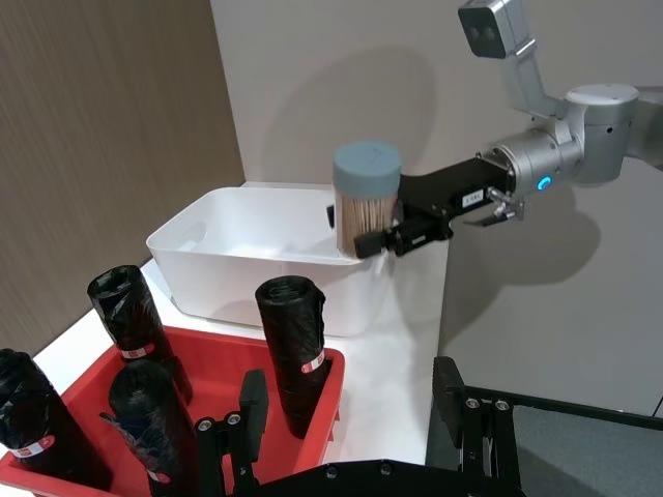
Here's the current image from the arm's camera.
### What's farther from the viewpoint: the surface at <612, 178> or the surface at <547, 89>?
the surface at <547, 89>

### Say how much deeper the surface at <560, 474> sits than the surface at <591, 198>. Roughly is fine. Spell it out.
one hundred seventy-six millimetres

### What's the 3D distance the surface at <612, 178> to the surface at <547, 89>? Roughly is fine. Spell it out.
four hundred thirty-two millimetres

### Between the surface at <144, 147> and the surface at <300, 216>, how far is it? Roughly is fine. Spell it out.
two hundred ninety-three millimetres

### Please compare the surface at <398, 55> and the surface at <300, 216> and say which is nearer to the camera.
the surface at <300, 216>

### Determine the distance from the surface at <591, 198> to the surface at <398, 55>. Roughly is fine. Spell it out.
four hundred eighty-one millimetres

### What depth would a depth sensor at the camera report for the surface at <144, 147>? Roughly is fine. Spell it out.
six hundred eighty-four millimetres

